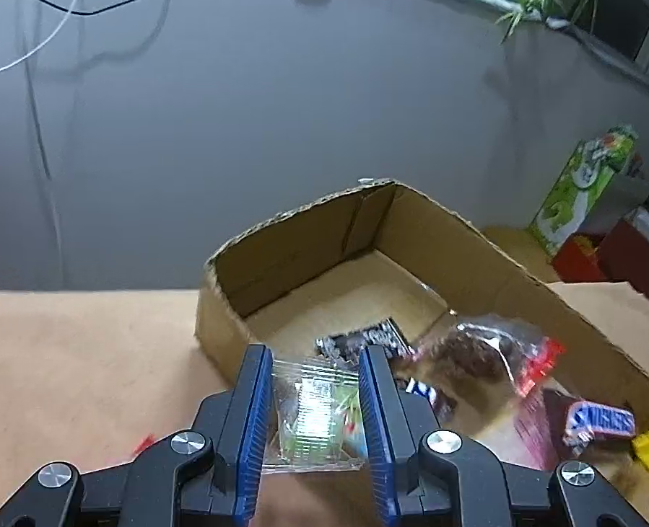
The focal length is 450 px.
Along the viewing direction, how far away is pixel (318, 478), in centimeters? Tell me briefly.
From the viewpoint of this photo, pixel (318, 478) is 20.2 cm away.
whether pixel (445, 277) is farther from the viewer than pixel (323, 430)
Yep.
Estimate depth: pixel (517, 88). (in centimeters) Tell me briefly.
The depth of pixel (517, 88) is 66.8 cm.
